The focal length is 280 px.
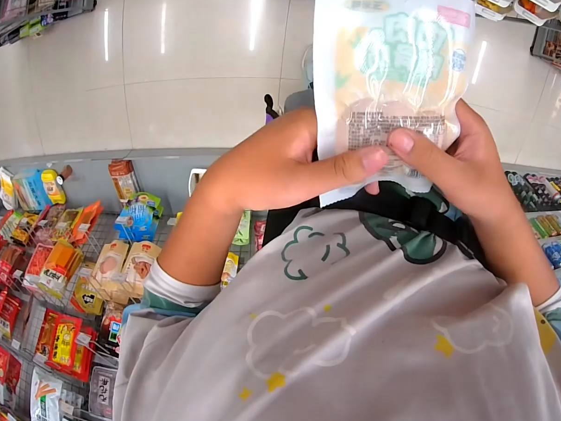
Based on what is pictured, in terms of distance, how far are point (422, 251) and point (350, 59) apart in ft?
0.570

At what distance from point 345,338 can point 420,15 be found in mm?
216

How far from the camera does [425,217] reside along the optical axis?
0.254 m

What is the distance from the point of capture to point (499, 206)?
181 millimetres

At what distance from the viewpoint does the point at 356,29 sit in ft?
0.462

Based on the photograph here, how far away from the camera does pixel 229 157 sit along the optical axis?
232mm

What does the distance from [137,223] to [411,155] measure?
1.258 metres

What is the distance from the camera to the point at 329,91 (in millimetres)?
165

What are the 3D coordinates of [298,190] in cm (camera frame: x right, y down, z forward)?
(1.3, -1.4, 19.6)

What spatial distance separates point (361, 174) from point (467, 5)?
0.472 ft

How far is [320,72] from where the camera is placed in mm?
160

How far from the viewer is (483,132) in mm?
167

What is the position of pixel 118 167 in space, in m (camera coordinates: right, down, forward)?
(-0.839, -0.191, 1.260)

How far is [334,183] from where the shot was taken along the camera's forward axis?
0.187m

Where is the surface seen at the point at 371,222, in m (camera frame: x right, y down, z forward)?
(0.085, 0.012, 0.257)

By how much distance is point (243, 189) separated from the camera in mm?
216
